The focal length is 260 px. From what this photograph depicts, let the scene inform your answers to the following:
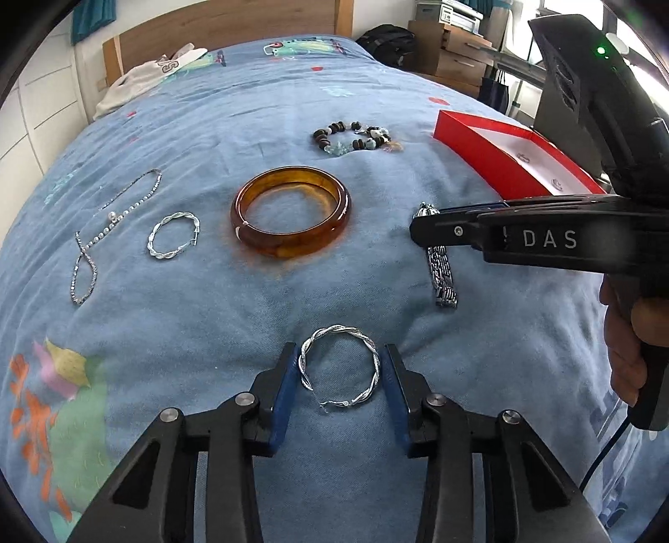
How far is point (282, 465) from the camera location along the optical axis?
84 mm

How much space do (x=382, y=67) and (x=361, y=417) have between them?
3.322 ft

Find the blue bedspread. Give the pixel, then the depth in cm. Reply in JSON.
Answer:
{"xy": [218, 125], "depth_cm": 24.0}

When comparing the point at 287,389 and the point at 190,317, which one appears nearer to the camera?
the point at 287,389

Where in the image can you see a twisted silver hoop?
[341,370]

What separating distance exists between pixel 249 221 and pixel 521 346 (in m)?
0.175

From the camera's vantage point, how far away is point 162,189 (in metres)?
0.167

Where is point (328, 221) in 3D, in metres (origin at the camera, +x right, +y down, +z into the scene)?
(-0.007, -0.036, 0.143)

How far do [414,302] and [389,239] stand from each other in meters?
0.042

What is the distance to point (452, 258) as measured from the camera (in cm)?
14.2

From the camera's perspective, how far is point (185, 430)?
6.1 centimetres

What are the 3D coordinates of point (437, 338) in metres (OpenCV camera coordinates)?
(0.047, 0.026, 0.116)

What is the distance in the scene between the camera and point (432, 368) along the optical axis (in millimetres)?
108

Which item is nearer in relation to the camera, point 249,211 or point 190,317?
point 190,317

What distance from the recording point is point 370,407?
0.100m

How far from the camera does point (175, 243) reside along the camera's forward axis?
14.0 centimetres

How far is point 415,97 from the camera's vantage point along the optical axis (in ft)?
1.235

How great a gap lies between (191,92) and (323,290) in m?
0.651

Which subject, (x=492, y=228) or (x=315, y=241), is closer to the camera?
(x=492, y=228)
